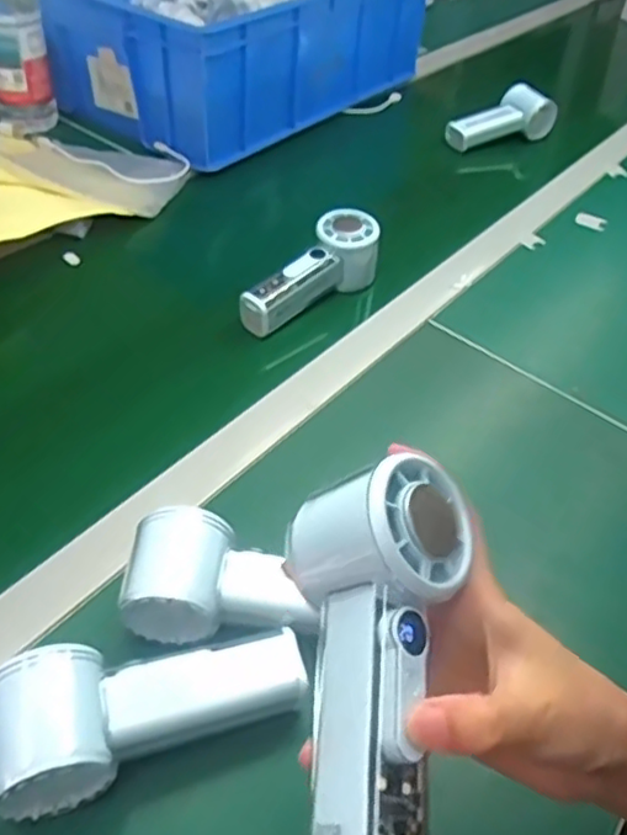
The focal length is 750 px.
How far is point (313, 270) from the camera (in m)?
0.646
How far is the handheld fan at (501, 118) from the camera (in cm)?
99.2
